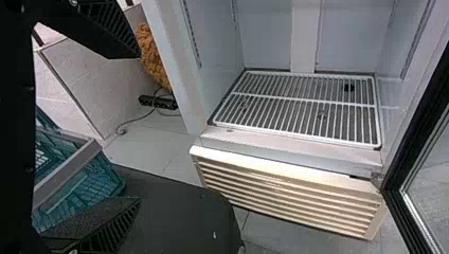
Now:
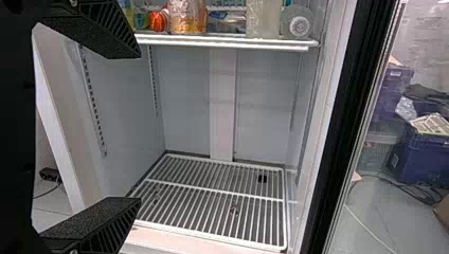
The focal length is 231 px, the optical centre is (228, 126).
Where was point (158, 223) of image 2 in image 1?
[251, 126]
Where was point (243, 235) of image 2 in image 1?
[333, 135]
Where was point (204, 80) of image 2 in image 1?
out of view
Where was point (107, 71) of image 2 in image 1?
out of view
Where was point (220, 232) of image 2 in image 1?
[310, 132]
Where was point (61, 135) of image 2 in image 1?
[169, 45]
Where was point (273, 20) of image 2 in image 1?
out of view
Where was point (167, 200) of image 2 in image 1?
[255, 108]
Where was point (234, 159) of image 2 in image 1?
[316, 71]
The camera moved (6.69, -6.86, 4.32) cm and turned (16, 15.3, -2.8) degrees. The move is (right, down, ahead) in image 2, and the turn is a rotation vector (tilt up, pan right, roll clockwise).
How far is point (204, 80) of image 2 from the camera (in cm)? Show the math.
Match in image 1: out of view, so can't triangulate
Depth ≈ 77.4 cm
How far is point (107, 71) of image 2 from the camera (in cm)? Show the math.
Match in image 1: out of view, so can't triangulate
Depth ≈ 55.5 cm
